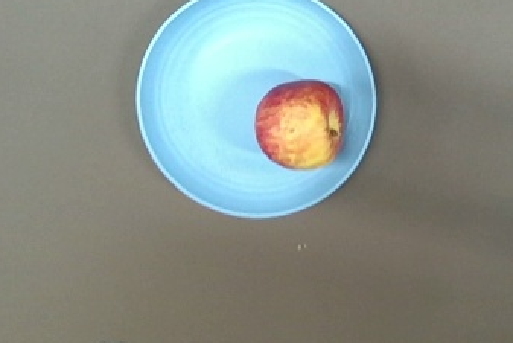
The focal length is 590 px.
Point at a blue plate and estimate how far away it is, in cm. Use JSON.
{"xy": [238, 40], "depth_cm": 49.5}
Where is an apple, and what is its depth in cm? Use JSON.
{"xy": [299, 122], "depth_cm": 45.2}
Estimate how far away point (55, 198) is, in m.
0.53
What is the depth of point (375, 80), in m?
0.52
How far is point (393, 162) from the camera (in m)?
0.55
